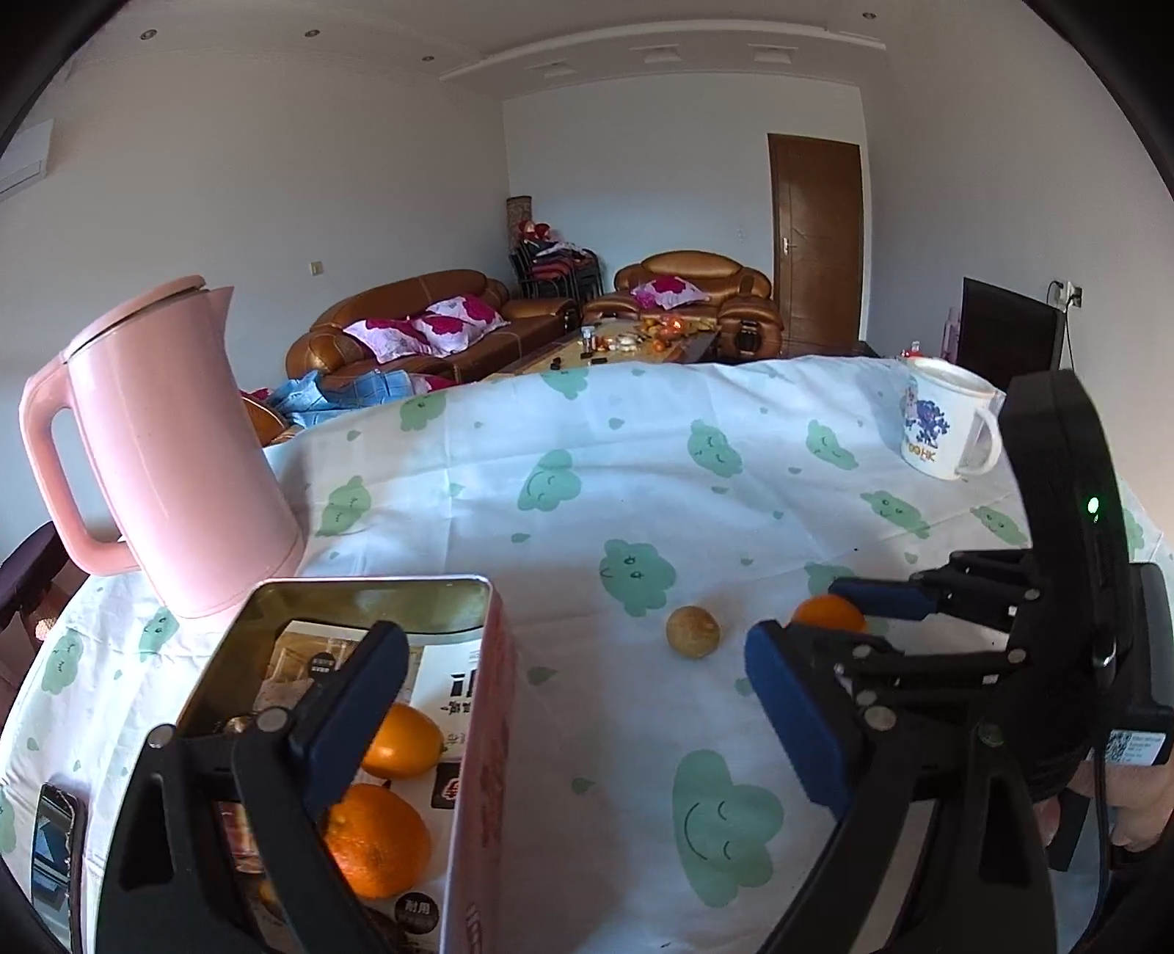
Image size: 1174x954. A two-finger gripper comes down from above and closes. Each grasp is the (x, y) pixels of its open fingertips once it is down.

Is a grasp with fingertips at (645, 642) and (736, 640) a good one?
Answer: Yes

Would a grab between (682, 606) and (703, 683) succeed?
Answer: Yes

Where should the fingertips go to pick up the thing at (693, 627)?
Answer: [[643, 636], [737, 648]]

